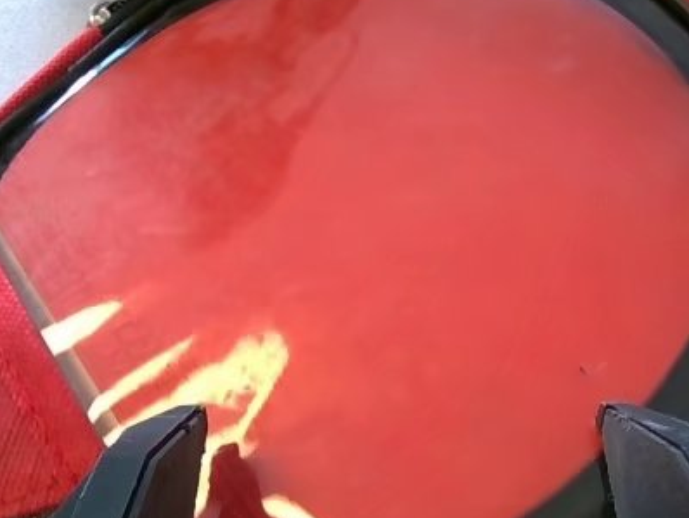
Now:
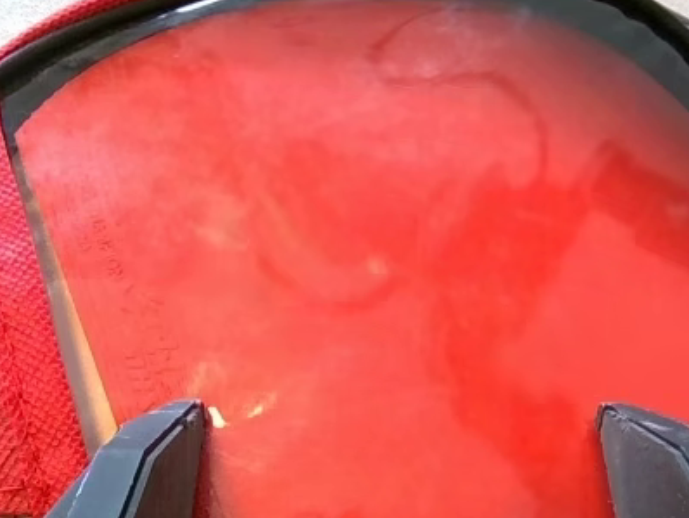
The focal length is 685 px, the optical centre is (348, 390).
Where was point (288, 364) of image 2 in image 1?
[299, 307]
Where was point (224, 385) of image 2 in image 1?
[243, 331]
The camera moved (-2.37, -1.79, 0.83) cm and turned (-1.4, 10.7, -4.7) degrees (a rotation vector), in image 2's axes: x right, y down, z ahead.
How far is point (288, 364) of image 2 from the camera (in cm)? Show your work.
In image 1: (299, 307)
Lens distortion: small
Without the rotation = (299, 307) rotated by (1.4, -10.7, 4.7) degrees = (175, 278)
Shift in x = 175 - 288 = -113 px
Pixels from centre = 175 - 348 = -173 px
Depth = (focal length * move right - pixels from centre * move ahead) / shift = (685 * (-2.37) - (-173) * 0.83) / (-113) = (-1623.45 - (-143.59)) / (-113) = -1479.86 / (-113) = 13.1 cm
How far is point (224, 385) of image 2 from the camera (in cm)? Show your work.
In image 1: (243, 331)
Lens distortion: small
Without the rotation = (243, 331) rotated by (1.4, -10.7, 4.7) degrees = (113, 297)
Shift in x = 113 - 224 = -111 px
Pixels from centre = 113 - 348 = -235 px
Depth = (focal length * move right - pixels from centre * move ahead) / shift = (685 * (-2.37) - (-235) * 0.83) / (-111) = (-1623.45 - (-195.05)) / (-111) = -1428.4 / (-111) = 12.9 cm
